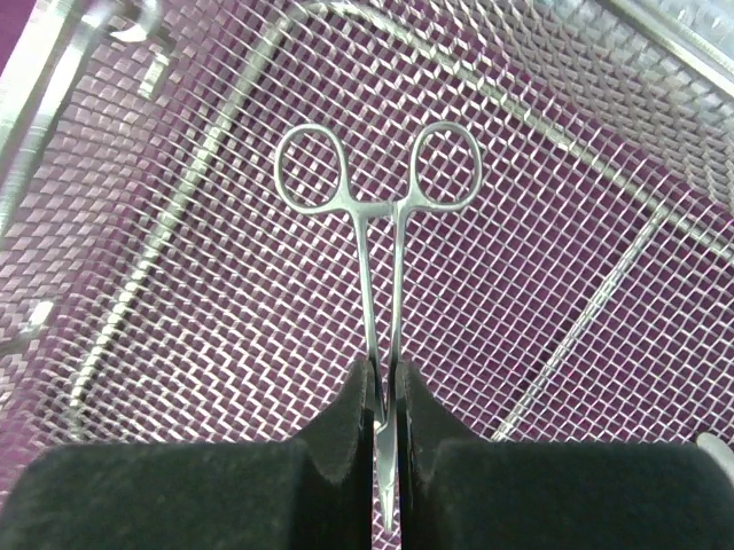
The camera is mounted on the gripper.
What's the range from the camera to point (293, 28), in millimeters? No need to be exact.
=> 180 millimetres
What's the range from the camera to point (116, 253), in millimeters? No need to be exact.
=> 194 millimetres
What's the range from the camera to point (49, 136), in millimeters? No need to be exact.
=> 130 millimetres
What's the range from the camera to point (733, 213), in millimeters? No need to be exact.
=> 176 millimetres
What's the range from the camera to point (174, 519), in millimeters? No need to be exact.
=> 31 millimetres
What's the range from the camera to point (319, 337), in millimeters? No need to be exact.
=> 198 millimetres
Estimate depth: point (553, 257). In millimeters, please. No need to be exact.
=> 188 millimetres
